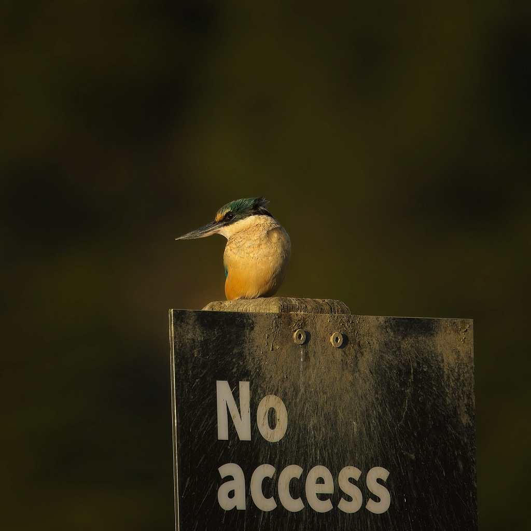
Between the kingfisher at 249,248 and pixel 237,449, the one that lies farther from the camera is the kingfisher at 249,248.
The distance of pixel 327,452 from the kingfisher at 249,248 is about 25.9 cm.
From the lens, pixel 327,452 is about 86.0 cm away.
